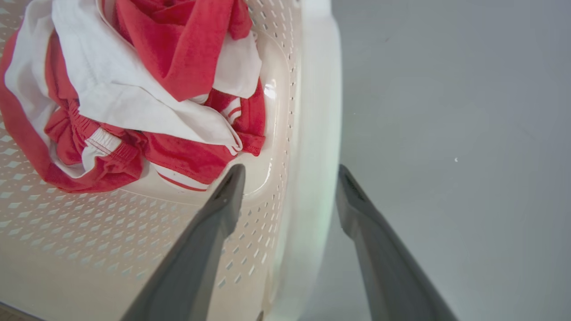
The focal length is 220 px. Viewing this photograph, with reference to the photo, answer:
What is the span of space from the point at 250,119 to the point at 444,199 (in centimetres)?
21.8

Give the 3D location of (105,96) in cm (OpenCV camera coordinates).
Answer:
(-14.5, -5.1, 17.6)

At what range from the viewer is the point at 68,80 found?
17.6 cm

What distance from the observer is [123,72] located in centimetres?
16.9

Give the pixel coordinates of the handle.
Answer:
(317, 88)

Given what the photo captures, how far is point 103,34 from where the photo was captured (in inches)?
6.04

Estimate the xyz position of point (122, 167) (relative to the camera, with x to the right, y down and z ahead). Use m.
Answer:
(-0.161, 0.009, 0.218)

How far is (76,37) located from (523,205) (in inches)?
16.88

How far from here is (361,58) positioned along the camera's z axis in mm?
206

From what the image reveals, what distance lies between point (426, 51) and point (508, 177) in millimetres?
153

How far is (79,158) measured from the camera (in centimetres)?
20.9

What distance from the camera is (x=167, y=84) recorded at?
16.0cm

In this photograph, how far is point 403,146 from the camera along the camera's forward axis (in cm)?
22.0

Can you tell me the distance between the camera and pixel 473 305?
9.70 inches

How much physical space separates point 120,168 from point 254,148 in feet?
0.441

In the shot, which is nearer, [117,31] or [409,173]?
[117,31]

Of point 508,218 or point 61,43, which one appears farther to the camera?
point 508,218
